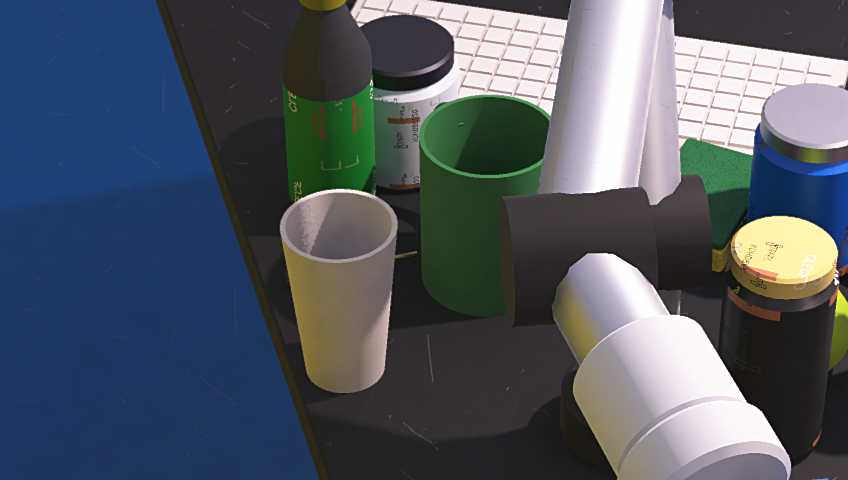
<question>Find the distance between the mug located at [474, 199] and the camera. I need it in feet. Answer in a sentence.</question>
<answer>That's 4.8 ft.</answer>
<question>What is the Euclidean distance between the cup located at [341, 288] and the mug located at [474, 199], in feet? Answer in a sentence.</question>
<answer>The distance is about 0.4 ft.</answer>
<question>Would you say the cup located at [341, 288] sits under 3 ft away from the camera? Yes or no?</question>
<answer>no</answer>
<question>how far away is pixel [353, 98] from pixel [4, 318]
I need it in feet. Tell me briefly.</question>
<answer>3.5 ft or so.</answer>
